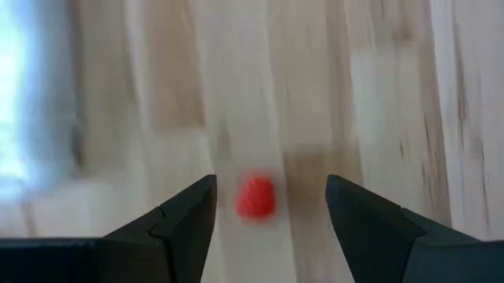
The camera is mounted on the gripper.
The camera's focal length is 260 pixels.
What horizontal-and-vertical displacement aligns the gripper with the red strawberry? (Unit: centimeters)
left 0.9, down 2.2

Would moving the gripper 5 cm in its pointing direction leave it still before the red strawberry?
no

